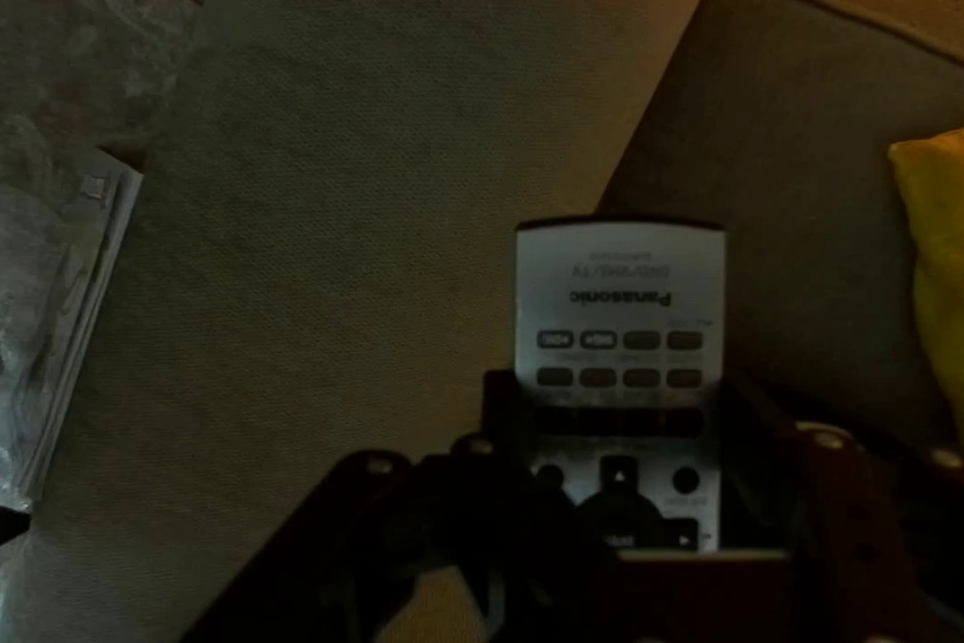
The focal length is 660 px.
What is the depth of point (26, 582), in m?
0.436
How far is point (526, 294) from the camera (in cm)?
16.5
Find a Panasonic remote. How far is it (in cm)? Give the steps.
Pixel: (619, 339)
Opposite edges: (519, 381), (717, 385)
Apparent span = √((717 - 519)² + (385 - 381)²) = 198 px
Physical span ≈ 4.8 cm
Depth = focal length × physical span / apparent span = 660 × 4.8 / 198 = 16.0 cm
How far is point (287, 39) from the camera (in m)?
0.376
